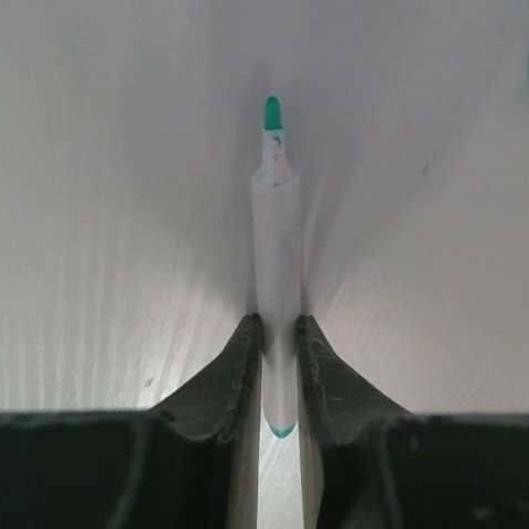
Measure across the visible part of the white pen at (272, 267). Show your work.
Physical size ≈ 1.2 cm
Endpoints: (256, 267), (300, 267)
Apparent size = 300 - 256 = 44 px
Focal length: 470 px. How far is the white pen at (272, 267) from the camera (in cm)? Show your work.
Depth = focal length · physical size / apparent size = 470 · 1.2 / 44 = 12.8 cm
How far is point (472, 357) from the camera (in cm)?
16.1
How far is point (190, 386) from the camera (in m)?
0.09
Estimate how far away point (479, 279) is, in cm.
14.3
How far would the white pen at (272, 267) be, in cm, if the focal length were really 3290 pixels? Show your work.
Depth = focal length · physical size / apparent size = 3290 · 1.2 / 44 = 89.7 cm
